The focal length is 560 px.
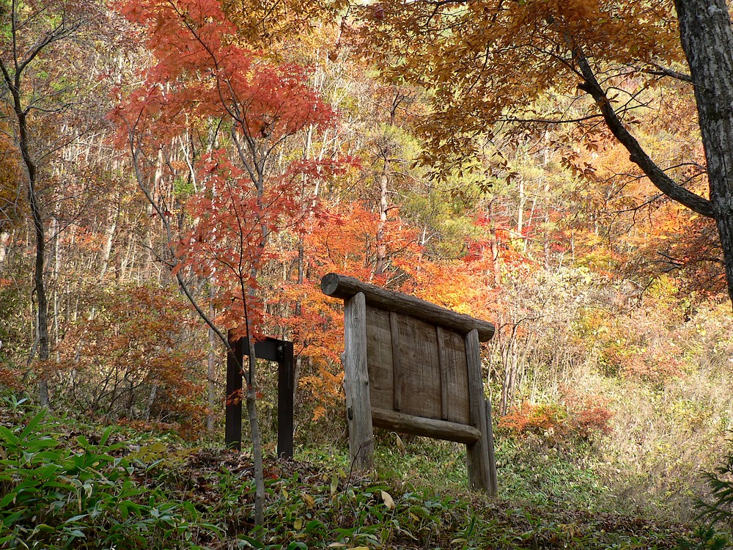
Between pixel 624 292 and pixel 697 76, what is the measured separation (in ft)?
52.9

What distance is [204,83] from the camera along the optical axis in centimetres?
605

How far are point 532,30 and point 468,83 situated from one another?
1110 millimetres

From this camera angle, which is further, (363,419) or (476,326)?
(476,326)

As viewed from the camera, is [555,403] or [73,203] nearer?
[73,203]

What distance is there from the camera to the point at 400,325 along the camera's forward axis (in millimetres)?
5562

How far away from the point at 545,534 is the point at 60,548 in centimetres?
338

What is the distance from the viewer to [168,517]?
8.45ft

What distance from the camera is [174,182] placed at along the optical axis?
12602 mm

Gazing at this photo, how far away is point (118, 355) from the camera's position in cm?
798

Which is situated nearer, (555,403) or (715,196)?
(715,196)

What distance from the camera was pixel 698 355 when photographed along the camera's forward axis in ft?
53.2

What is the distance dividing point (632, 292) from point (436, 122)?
14784 mm

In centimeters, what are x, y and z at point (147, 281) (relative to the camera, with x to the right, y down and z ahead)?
(-542, 17, 1397)

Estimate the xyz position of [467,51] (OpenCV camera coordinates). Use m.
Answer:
(1.04, -2.31, 5.83)

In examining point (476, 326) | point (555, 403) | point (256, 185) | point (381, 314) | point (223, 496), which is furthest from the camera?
point (555, 403)

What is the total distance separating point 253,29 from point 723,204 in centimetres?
534

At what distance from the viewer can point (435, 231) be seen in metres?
18.5

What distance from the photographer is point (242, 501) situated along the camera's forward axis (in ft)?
10.9

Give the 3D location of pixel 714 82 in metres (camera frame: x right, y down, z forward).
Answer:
(2.17, -1.20, 3.52)

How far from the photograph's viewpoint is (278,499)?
11.2 ft

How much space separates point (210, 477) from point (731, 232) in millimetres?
3532

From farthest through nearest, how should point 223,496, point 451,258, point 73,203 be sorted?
1. point 451,258
2. point 73,203
3. point 223,496
